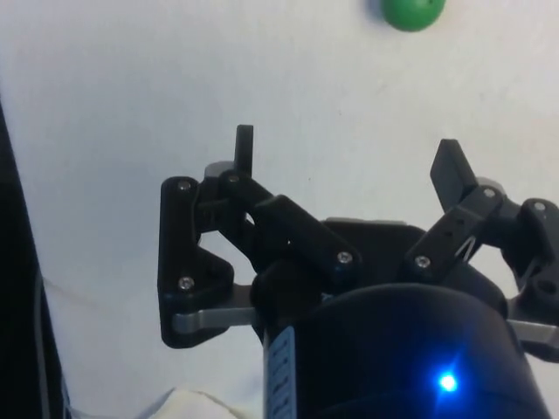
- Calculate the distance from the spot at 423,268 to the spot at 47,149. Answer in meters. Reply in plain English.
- Taking depth into account, the spot at 423,268 and the spot at 47,149 are 0.41 m apart.
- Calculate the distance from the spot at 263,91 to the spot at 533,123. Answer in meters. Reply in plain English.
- Taking depth into account, the spot at 263,91 and the spot at 533,123 are 0.22 m apart.
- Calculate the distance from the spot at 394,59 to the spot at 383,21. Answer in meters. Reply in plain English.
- Taking depth into account, the spot at 394,59 and the spot at 383,21 are 0.03 m apart.
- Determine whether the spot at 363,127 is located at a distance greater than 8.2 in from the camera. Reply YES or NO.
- YES
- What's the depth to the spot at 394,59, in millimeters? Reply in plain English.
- Measured from the camera, the spot at 394,59 is 406 mm away.
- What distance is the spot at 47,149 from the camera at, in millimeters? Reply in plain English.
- Looking through the camera, the spot at 47,149 is about 456 mm away.
